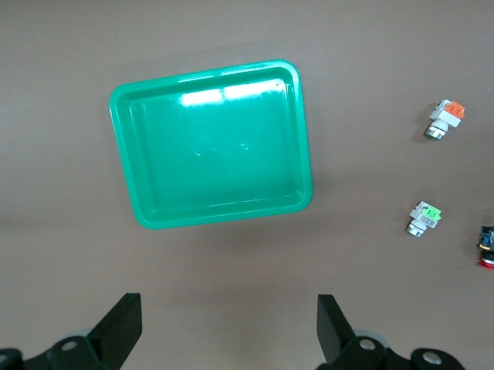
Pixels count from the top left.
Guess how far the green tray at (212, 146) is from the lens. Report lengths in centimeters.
55.1 cm

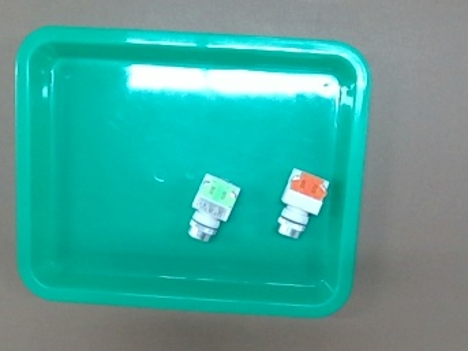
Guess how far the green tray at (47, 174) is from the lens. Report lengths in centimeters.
52.9 cm

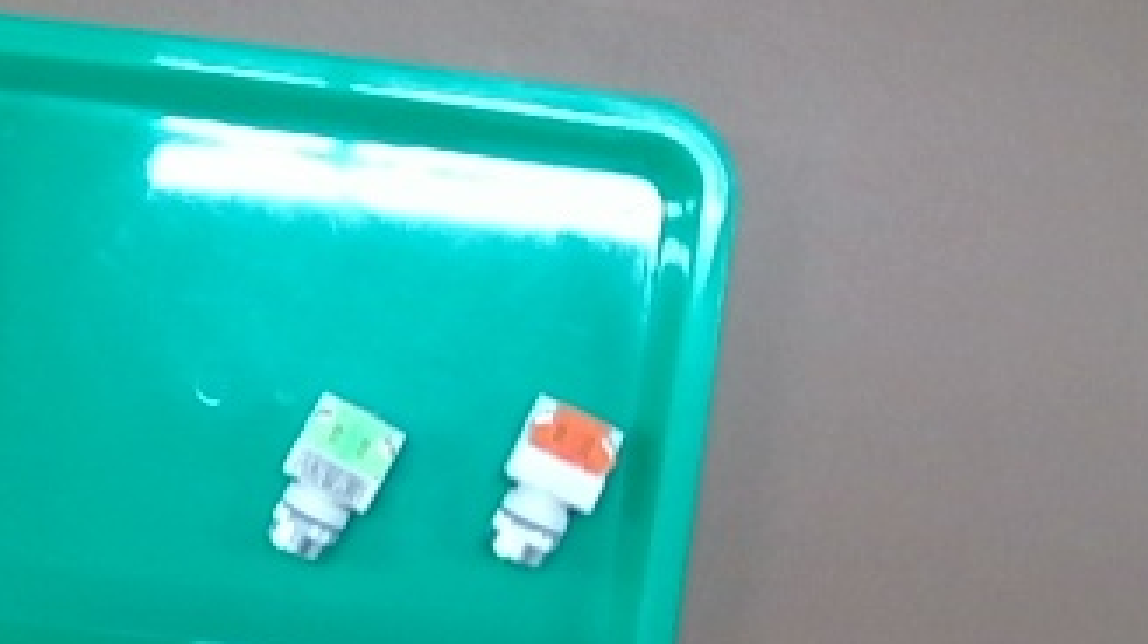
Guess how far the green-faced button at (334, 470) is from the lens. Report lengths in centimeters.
52.8 cm

